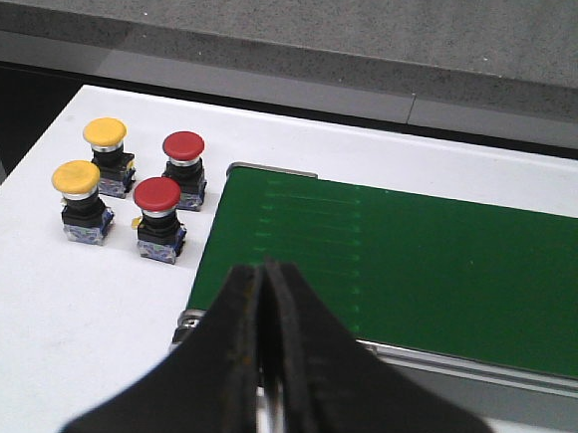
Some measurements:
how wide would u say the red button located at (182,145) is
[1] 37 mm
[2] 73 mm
[1]
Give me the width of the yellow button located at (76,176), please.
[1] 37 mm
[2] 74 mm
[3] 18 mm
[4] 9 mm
[1]
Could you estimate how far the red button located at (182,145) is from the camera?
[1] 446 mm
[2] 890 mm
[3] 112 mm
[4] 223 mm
[1]
